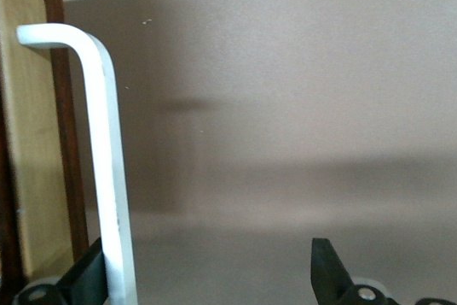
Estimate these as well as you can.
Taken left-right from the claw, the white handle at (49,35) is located 6.1 cm to the left.
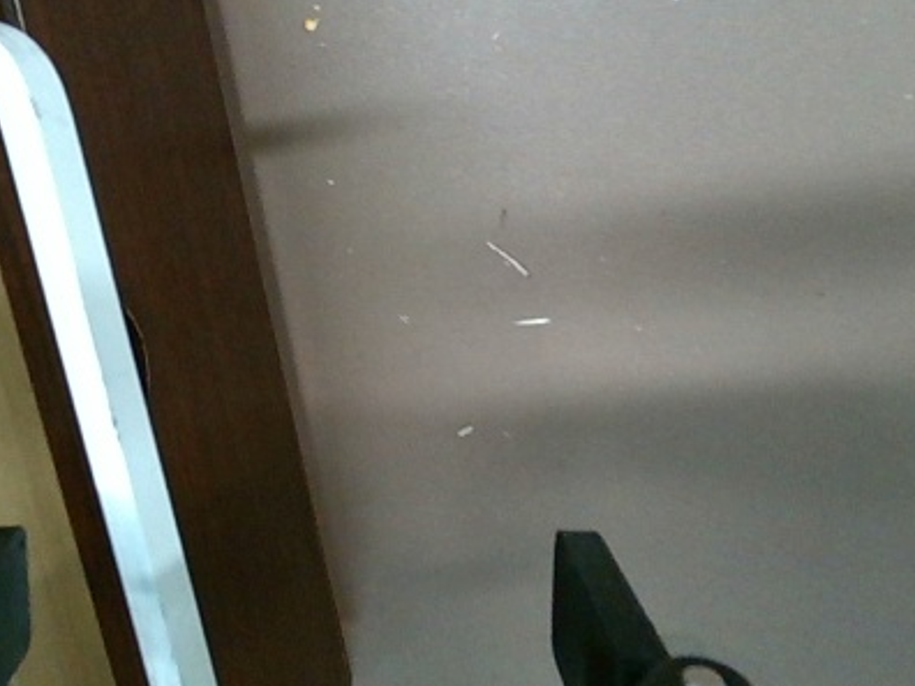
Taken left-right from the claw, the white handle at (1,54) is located 5.0 cm to the left.
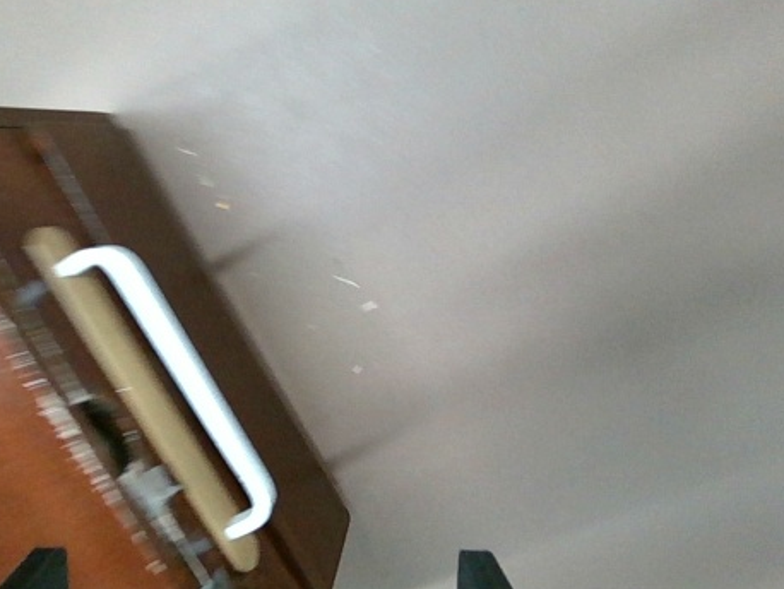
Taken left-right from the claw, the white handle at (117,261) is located 8.0 cm to the left.
